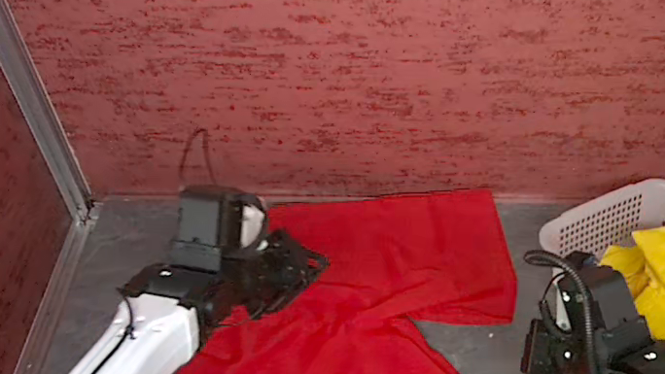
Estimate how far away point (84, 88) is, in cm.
109.9
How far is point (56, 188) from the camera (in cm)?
121.4
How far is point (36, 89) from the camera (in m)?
1.076
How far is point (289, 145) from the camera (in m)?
1.183
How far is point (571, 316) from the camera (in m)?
0.703
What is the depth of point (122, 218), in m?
1.221
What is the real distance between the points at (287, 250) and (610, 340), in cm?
35.1
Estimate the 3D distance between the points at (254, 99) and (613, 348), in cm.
69.2
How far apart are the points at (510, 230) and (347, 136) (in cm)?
32.5
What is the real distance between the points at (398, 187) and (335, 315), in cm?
30.5
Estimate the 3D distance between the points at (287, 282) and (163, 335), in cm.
21.6
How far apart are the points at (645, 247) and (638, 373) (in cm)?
45.5
